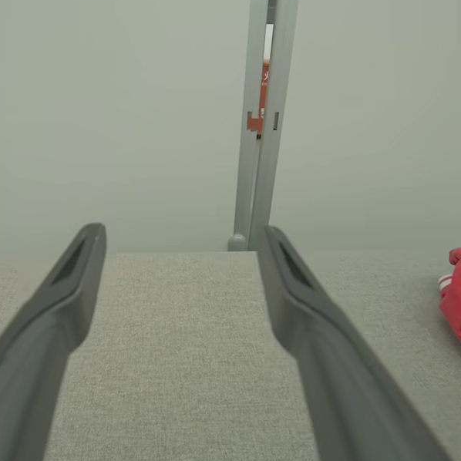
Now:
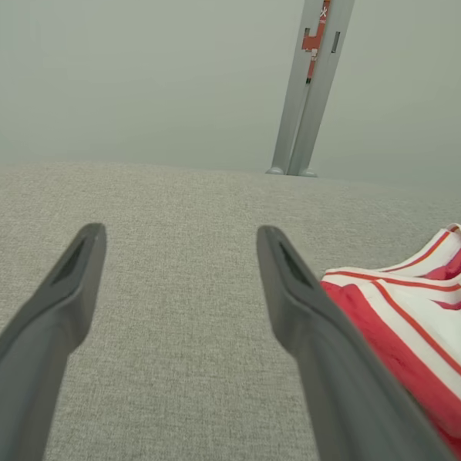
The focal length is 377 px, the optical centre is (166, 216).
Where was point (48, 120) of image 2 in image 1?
[14, 211]
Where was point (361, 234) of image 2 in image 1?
hidden
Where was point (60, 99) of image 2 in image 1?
[25, 191]
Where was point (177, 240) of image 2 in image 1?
[148, 344]
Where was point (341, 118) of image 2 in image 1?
[290, 187]
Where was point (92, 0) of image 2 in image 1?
[51, 101]
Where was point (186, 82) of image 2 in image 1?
[145, 167]
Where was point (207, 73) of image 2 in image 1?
[164, 157]
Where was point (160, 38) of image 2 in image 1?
[117, 130]
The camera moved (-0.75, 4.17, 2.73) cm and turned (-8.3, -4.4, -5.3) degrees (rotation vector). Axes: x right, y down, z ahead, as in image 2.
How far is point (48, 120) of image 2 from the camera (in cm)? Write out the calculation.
In image 1: (14, 211)
Lens distortion: small
With the camera's turn undone = (14, 211) rotated by (8.3, 4.4, 5.3) degrees = (48, 144)
Parallax in y = 144 - 120 = 24 px
Pixels from centre = 144 - 216 = -72 px
Depth = (focal length * move down - pixels from centre * move ahead) / parallax = (377 * 4.17 - (-72) * 2.73) / 24 = (1572.09 - (-196.56)) / 24 = 1768.65 / 24 = 73.7 cm
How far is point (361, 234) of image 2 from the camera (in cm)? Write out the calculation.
In image 1: hidden, so can't triangulate
Estimated depth: about 33.1 cm
